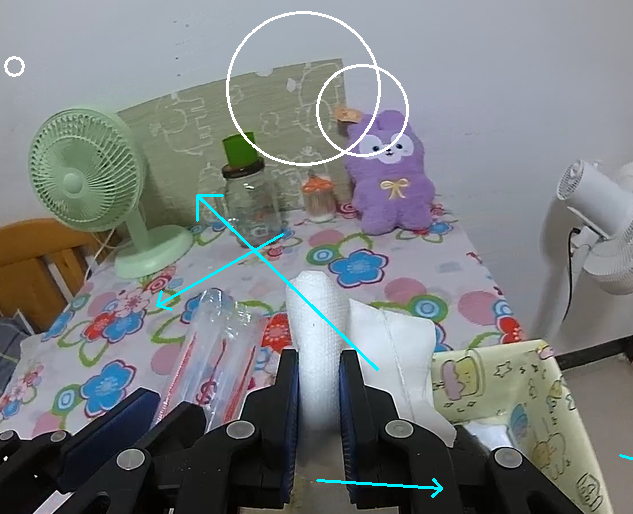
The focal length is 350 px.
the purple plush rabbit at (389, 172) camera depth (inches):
21.1
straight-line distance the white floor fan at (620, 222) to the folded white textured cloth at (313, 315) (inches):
26.6
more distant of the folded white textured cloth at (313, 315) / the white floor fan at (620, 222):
white floor fan
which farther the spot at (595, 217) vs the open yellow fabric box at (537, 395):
spot at (595, 217)
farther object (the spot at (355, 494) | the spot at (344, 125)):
spot at (344, 125)
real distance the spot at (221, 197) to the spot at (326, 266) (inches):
12.3
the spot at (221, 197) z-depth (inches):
27.5
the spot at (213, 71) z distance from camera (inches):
22.3
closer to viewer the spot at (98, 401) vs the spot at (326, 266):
spot at (98, 401)
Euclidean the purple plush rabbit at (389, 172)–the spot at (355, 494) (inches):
20.4
